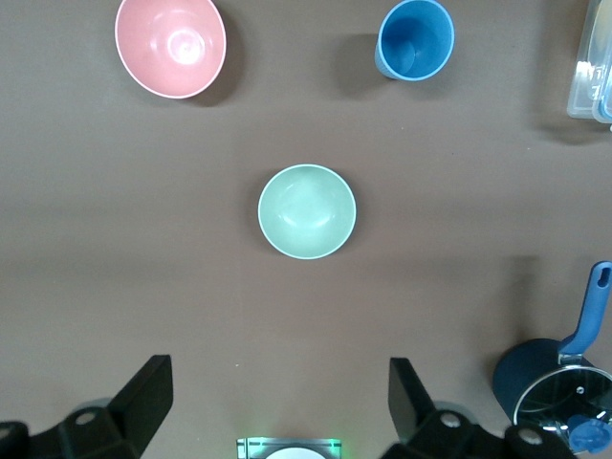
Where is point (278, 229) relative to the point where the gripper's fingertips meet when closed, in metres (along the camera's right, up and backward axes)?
(-0.033, 0.061, -0.387)

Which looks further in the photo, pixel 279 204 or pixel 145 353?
pixel 145 353

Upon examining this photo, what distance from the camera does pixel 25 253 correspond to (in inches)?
23.24

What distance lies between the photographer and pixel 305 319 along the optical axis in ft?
2.04

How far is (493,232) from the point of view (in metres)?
0.58

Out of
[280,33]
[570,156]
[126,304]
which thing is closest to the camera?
[280,33]

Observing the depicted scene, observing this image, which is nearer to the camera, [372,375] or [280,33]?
[280,33]

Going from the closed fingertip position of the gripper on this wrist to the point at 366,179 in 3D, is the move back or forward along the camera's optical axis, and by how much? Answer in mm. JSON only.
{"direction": "forward", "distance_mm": 392}

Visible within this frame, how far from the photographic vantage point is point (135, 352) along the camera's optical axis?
0.64m

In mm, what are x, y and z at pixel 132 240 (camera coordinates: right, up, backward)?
(-279, -15, -583)

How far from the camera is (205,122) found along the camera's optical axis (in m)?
0.53

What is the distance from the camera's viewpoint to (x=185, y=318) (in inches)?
24.50

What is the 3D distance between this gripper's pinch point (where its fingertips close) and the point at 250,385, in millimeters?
549

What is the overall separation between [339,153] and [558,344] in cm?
47.5

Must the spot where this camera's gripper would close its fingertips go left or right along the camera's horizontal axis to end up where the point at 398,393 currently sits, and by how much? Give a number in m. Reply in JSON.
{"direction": "right", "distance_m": 0.043}

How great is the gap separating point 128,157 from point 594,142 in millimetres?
687

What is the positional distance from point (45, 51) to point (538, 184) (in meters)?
0.73

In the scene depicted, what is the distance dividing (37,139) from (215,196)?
0.27 m

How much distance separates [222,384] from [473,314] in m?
0.45

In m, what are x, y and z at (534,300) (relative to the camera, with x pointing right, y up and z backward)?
(0.375, -0.116, -0.609)

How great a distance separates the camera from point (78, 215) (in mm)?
573

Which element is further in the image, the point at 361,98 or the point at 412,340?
the point at 412,340

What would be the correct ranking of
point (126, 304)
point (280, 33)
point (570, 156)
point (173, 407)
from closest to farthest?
1. point (280, 33)
2. point (570, 156)
3. point (126, 304)
4. point (173, 407)

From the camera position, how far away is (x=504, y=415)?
674 mm

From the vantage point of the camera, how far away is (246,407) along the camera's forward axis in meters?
0.67

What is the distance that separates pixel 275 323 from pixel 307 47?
0.43 meters

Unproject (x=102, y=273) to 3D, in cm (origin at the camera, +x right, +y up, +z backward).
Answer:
(-33.5, -6.9, -60.0)
